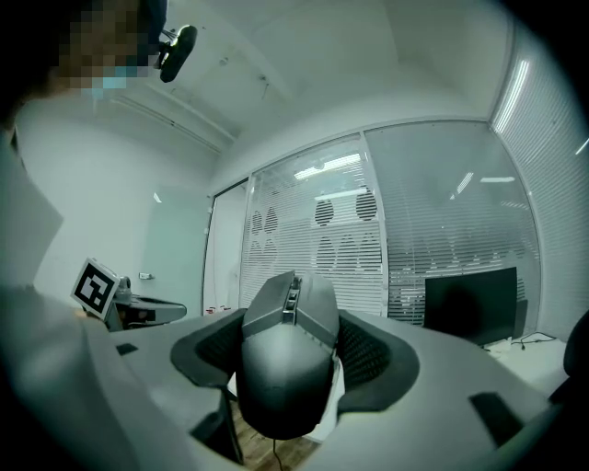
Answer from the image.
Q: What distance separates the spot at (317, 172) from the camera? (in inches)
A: 43.3 in
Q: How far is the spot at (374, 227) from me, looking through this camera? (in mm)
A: 811 mm
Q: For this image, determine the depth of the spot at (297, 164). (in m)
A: 1.221 m
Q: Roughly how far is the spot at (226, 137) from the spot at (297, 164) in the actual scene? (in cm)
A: 174.6 cm
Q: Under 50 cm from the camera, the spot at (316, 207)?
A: no
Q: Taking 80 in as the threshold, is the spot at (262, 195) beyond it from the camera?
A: no
